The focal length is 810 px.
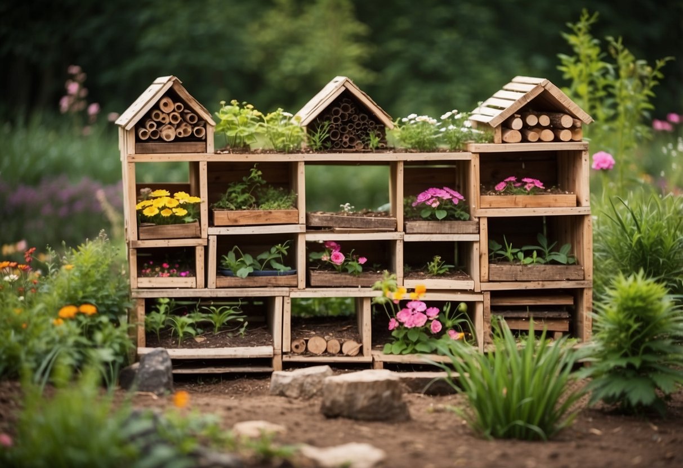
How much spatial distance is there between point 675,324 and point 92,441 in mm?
3110

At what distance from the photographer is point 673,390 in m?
4.32

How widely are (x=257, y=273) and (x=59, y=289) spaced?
1244 millimetres

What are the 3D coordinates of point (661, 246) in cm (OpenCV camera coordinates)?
(217, 8, 547)

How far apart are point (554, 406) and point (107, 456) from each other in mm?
2239

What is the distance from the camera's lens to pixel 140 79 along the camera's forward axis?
17.2 m

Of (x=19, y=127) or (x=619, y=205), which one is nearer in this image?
(x=619, y=205)

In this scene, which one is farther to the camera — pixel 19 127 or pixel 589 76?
pixel 19 127

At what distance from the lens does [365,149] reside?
17.5 ft

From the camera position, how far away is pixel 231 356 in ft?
17.0

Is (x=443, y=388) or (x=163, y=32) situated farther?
(x=163, y=32)

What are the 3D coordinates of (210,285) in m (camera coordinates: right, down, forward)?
(-0.85, 0.34, 5.26)

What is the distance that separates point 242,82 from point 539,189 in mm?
12546

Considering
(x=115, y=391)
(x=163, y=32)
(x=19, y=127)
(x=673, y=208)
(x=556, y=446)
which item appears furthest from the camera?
(x=163, y=32)

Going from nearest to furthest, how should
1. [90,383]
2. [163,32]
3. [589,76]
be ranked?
1. [90,383]
2. [589,76]
3. [163,32]

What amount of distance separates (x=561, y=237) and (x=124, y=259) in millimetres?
3609

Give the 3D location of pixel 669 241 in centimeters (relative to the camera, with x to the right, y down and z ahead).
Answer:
(220, 5, 541)

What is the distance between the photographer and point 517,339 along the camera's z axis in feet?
17.9

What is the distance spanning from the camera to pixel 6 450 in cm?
327

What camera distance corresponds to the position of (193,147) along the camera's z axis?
520 centimetres

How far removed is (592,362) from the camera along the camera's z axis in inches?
213

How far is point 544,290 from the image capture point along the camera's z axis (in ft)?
18.3

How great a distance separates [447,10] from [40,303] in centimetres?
1408
